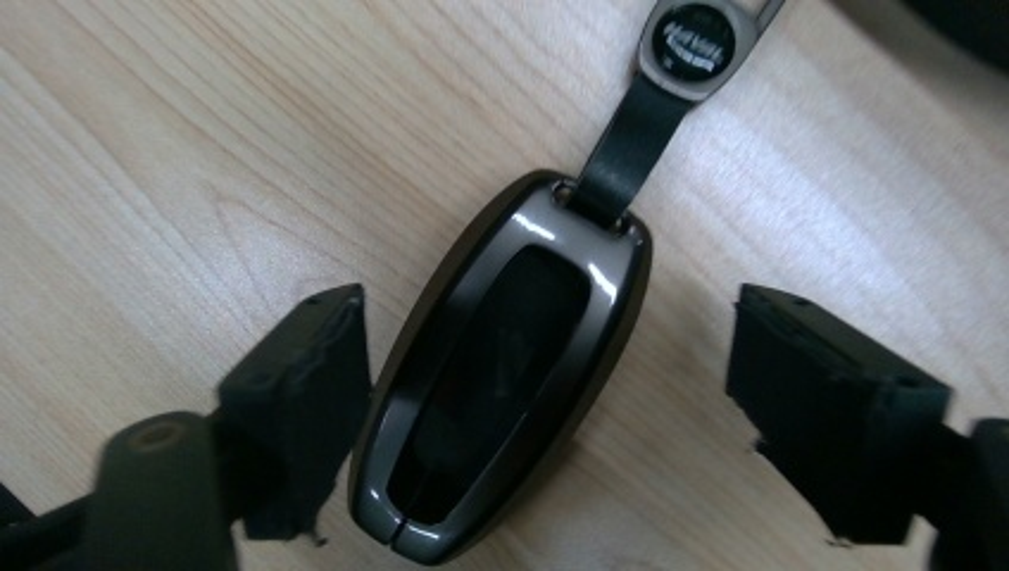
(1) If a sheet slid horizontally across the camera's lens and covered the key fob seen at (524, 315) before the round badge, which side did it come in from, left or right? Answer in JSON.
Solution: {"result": "left"}
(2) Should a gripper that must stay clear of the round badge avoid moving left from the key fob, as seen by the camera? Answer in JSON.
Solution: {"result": "no"}
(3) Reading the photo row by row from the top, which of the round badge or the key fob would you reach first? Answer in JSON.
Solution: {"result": "the round badge"}
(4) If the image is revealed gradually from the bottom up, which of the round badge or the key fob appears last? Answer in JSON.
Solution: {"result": "the round badge"}
